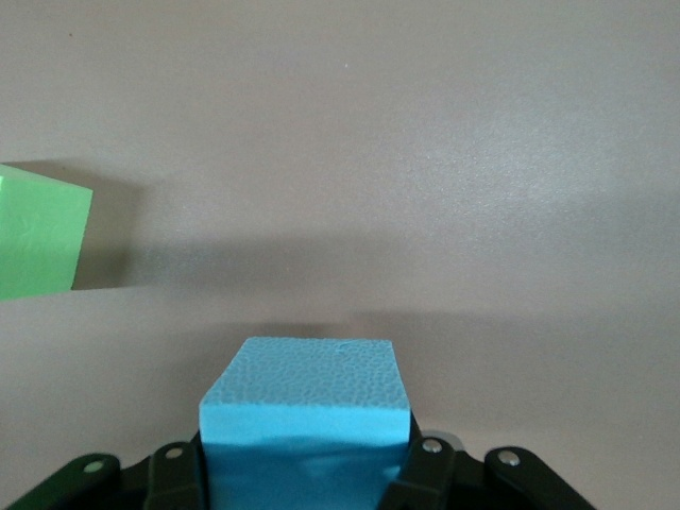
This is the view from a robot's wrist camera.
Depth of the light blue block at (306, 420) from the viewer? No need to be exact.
The distance from the camera to the light blue block at (306, 420) is 12 cm.
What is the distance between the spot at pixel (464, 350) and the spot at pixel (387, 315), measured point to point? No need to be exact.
The spot at pixel (387, 315) lies at a distance from the spot at pixel (464, 350) of about 5 cm.
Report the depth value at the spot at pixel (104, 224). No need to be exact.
The camera is separated from the spot at pixel (104, 224) by 23 cm.
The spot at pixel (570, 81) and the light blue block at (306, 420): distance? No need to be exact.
Straight-line distance, the spot at pixel (570, 81) to the light blue block at (306, 420): 21 cm.
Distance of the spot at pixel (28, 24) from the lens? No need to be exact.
Along the camera's viewing axis, the spot at pixel (28, 24) is 23 cm out.
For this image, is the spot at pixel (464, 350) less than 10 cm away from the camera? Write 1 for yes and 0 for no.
0
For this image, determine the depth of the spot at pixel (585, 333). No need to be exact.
The spot at pixel (585, 333) has a depth from the camera of 22 cm.
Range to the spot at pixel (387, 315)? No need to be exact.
Looking through the camera, the spot at pixel (387, 315) is about 23 cm away.
